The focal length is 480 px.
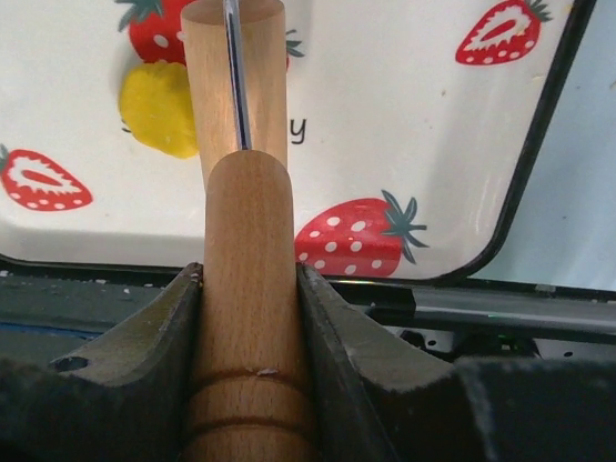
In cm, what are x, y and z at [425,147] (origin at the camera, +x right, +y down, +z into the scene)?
(6.6, -4.8, 28.0)

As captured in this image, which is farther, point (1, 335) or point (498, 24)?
point (1, 335)

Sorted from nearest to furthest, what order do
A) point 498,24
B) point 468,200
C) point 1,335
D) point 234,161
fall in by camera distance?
point 234,161 → point 498,24 → point 468,200 → point 1,335

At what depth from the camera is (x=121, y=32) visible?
23.8 centimetres

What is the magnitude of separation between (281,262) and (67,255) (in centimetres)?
25.0

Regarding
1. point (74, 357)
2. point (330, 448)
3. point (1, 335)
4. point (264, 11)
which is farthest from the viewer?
point (1, 335)

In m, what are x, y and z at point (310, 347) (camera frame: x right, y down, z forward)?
(0.000, 0.027, 0.113)

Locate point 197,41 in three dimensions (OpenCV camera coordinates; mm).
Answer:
(-40, -68, 167)

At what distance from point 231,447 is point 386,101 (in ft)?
0.70

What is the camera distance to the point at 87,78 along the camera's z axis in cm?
25.2

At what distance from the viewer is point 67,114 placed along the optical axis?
0.26 metres

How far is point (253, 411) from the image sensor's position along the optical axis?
0.10 m

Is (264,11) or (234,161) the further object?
(264,11)

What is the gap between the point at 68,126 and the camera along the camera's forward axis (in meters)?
0.27

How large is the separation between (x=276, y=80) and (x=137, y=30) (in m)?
0.10

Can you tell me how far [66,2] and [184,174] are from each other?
113 millimetres

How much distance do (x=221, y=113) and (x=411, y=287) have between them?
0.20 metres

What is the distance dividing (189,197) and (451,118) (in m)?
0.16

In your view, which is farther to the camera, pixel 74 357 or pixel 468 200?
pixel 468 200

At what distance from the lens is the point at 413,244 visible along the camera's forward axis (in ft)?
1.05

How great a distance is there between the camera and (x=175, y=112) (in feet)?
0.83

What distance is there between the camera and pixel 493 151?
278 mm

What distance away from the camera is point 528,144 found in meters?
0.27
